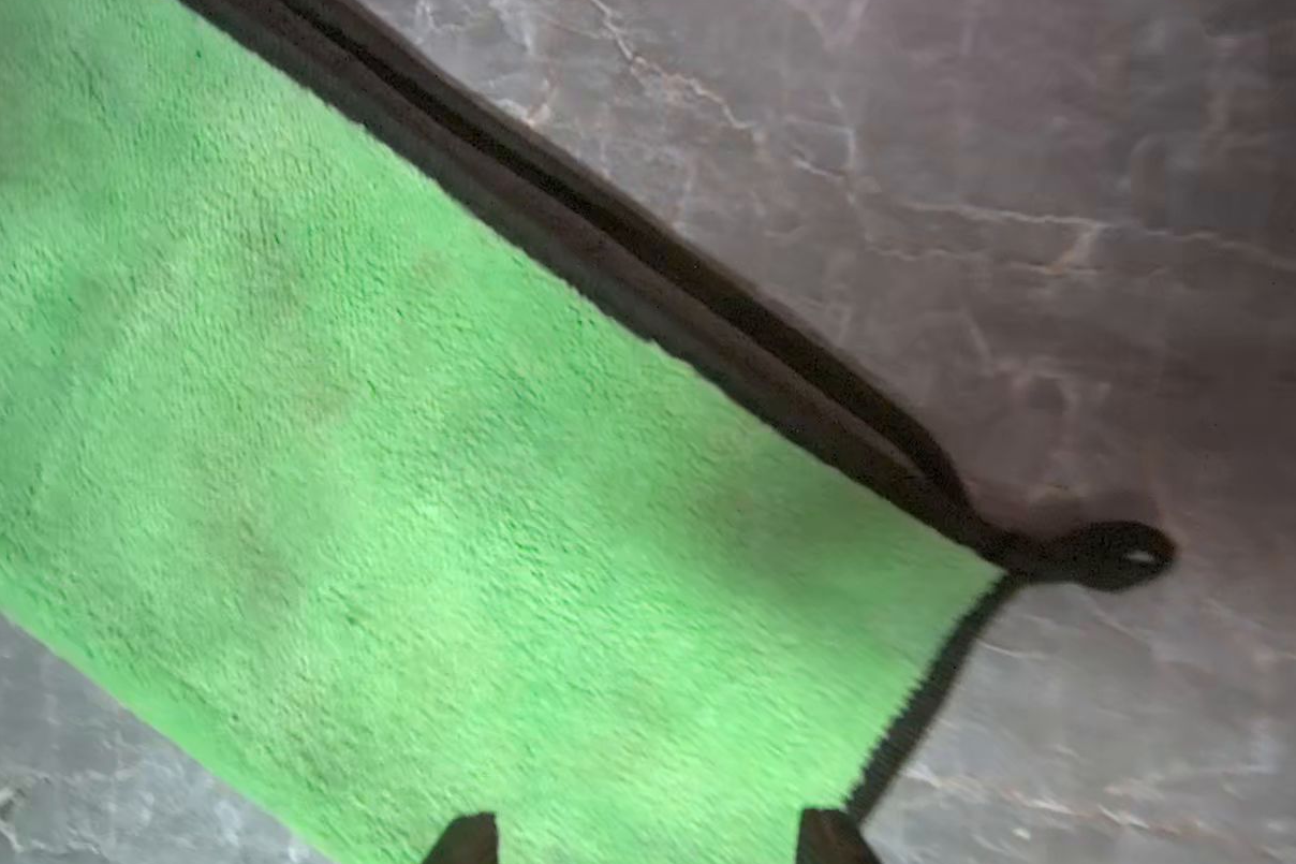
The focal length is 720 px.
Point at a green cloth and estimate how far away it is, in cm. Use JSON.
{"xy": [96, 304], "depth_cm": 17.7}
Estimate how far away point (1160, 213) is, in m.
0.156
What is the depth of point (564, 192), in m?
0.166
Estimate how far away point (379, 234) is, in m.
0.170
